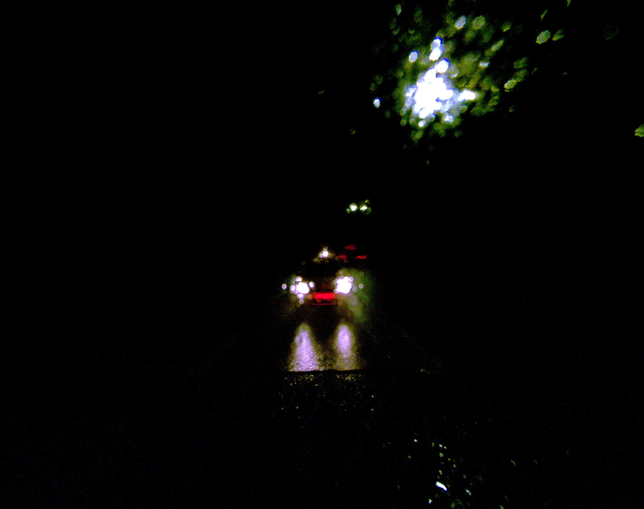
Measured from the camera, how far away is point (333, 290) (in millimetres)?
6196

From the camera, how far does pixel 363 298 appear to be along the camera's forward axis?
859 centimetres

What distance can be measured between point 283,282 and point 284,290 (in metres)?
3.29

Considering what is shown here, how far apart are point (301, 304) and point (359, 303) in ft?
7.93

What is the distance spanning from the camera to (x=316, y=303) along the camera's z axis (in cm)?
606

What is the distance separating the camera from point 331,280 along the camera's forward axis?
6.77m

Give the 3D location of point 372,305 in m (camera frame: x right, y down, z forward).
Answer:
(1.62, 1.58, 7.45)

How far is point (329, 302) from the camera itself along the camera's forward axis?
608cm

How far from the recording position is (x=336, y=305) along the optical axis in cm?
605

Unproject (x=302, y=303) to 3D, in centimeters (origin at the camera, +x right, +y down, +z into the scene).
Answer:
(-55, 127, 614)

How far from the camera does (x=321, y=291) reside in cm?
618

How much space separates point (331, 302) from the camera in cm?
607

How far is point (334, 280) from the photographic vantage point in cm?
657

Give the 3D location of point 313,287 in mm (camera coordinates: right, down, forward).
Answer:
(-274, 833, 6196)
